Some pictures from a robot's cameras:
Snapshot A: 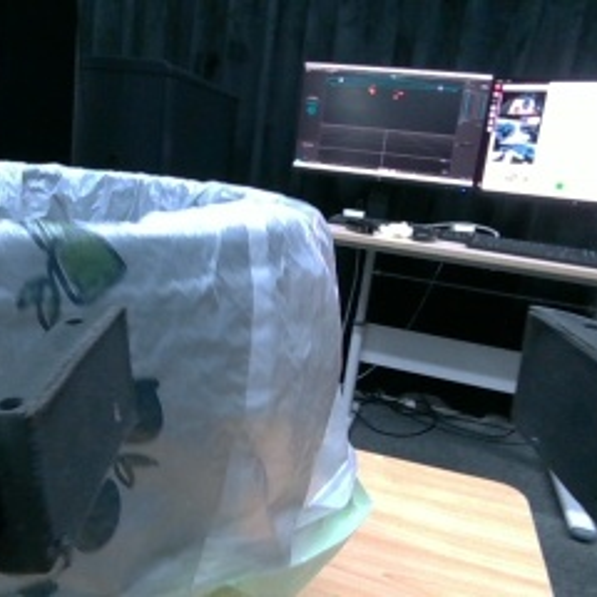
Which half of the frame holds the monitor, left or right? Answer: right
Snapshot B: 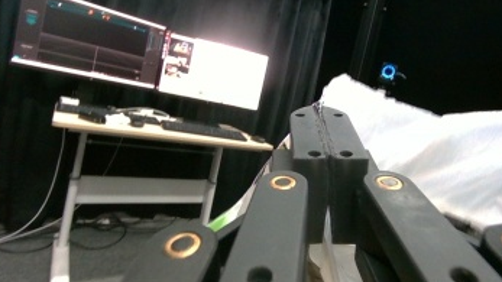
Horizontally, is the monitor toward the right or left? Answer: left
